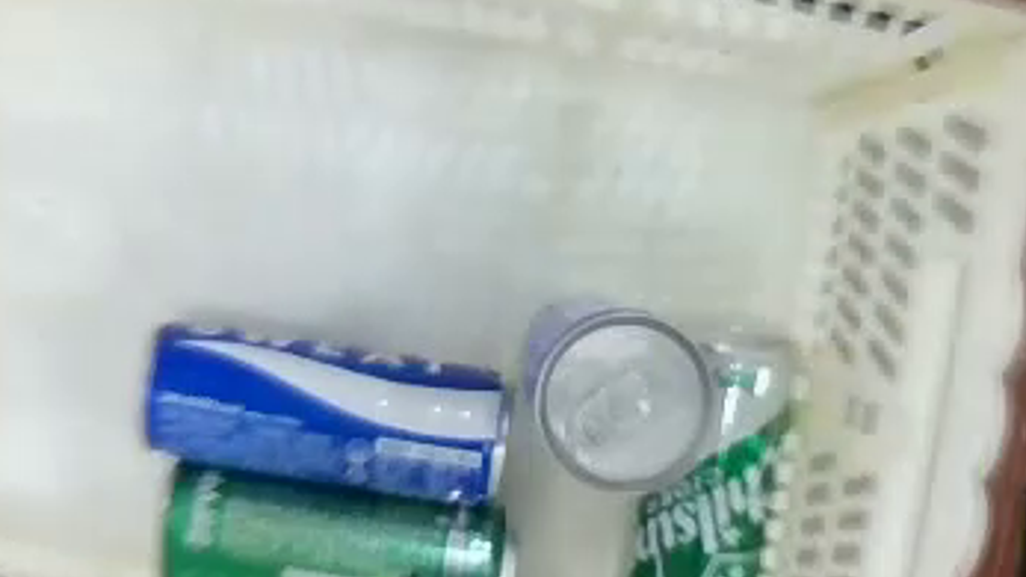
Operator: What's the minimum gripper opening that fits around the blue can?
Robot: 4.9 cm
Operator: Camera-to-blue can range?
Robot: 35.9 cm
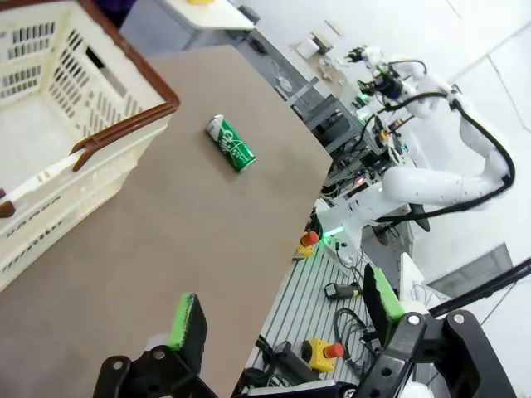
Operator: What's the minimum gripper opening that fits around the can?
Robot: 5.4 cm
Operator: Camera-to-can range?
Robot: 64.9 cm
